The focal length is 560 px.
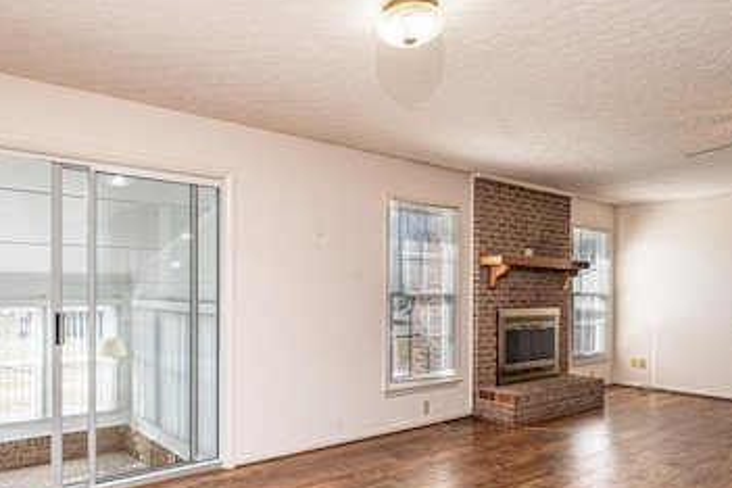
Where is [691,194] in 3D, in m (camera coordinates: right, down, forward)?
(3.75, -0.52, 7.22)

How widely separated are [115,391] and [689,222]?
23.0 feet

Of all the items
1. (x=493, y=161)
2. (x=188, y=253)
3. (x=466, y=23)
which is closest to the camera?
(x=466, y=23)

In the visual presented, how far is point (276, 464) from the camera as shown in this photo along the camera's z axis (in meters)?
3.89

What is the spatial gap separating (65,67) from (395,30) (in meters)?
1.80

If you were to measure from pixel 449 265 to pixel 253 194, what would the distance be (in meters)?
2.39

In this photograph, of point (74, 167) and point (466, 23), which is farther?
point (74, 167)

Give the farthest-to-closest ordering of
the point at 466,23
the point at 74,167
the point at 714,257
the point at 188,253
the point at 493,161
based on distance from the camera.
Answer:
the point at 714,257, the point at 493,161, the point at 188,253, the point at 74,167, the point at 466,23

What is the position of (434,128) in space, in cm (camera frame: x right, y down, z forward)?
(46, -81, 424)

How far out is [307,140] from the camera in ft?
14.5

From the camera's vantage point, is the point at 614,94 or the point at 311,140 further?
the point at 311,140

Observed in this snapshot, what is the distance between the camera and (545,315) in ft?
21.7

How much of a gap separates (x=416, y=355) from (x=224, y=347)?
2163 millimetres

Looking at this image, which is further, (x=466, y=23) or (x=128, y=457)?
(x=128, y=457)

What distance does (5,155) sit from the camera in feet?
9.74

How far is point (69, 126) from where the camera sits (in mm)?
3148

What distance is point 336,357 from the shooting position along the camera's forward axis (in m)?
4.52

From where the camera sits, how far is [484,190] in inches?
237

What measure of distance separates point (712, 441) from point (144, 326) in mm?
4778

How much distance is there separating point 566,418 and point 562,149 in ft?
8.81

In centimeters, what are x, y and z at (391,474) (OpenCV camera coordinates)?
(16, 160, 379)

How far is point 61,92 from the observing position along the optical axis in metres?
3.13

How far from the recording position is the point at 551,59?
3.08 meters
